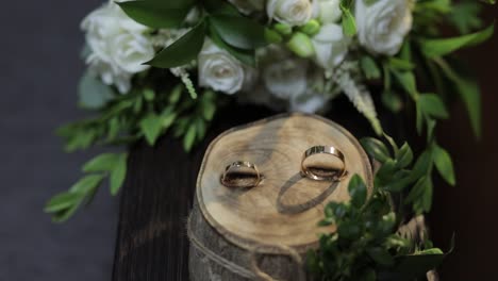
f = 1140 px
the white rose at (219, 69) depth estimate: 59.7 cm
front-most of the green foliage sprig at (126, 131), the gold wedding ring at (315, 170): the gold wedding ring
distance from camera to the surface at (109, 100): 64.9 cm
sensor-to-green leaf at (465, 95) distance: 66.3 cm
the surface at (293, 161) z-depth: 54.0 cm
depth to the surface at (38, 47): 81.6 cm
camera-to-surface at (396, 115) distance: 64.3 cm
